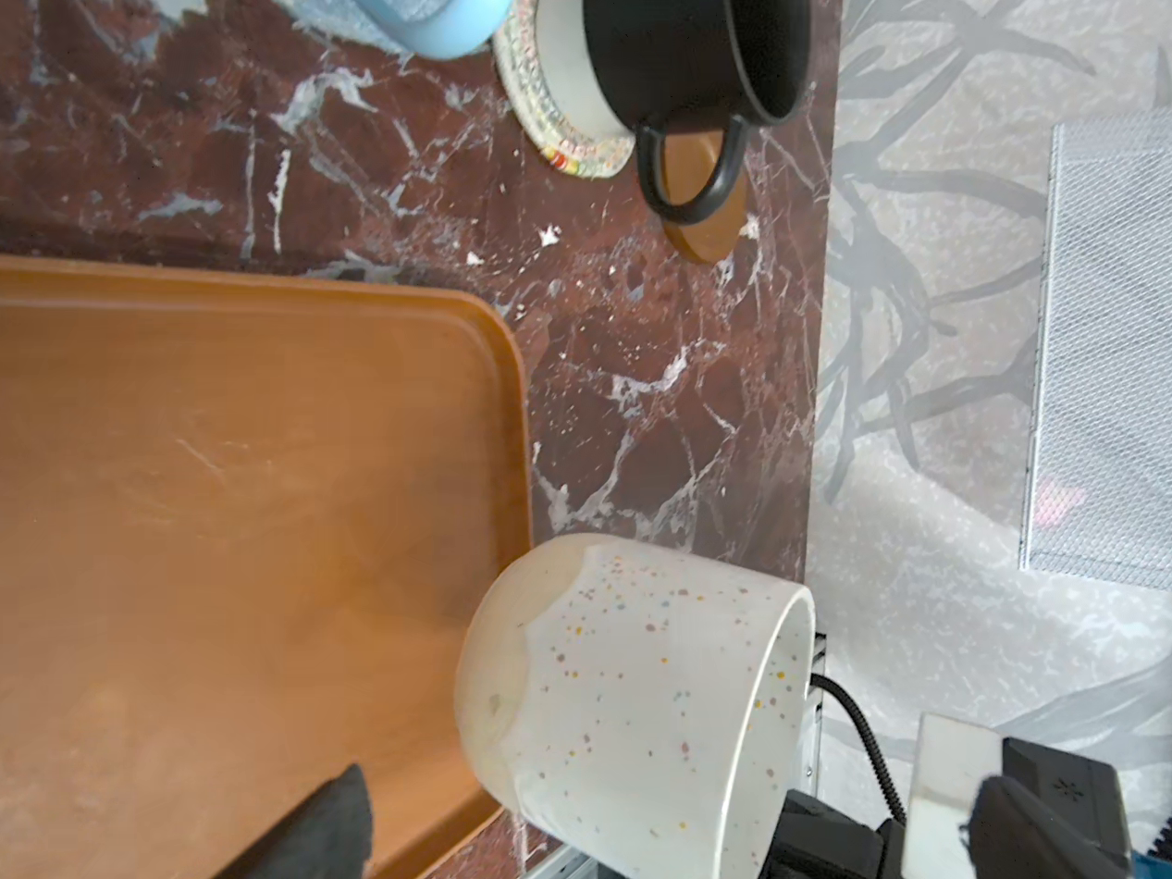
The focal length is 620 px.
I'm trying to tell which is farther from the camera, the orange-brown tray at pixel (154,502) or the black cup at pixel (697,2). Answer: black cup
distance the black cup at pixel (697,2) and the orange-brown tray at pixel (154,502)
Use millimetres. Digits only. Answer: 243
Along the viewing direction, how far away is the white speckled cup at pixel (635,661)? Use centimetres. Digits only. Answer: 16.7
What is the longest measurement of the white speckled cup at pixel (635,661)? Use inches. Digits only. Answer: 4.7
